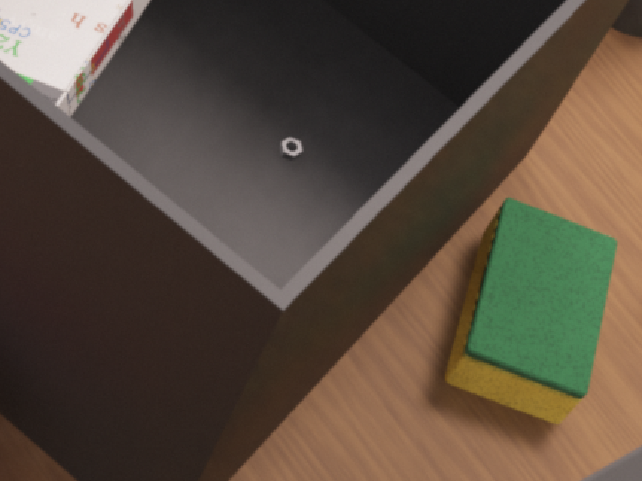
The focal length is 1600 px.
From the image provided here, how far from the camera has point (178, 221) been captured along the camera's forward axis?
20.00 inches

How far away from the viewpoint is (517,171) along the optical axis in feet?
2.75

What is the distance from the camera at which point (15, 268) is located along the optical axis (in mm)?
599

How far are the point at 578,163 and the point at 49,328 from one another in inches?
13.73

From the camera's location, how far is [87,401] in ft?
2.08

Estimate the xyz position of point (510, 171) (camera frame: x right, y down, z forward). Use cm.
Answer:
(9.8, -3.6, 82.9)

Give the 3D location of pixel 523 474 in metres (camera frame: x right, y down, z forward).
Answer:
(0.095, 0.109, 0.747)

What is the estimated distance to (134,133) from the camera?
2.578 feet

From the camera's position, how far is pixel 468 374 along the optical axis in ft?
2.46

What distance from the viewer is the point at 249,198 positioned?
2.570ft

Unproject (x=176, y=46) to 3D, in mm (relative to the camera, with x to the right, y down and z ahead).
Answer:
(-74, -99, 820)

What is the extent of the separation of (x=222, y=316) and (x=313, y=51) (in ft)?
1.12

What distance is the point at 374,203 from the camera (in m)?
0.53

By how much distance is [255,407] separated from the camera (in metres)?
0.61
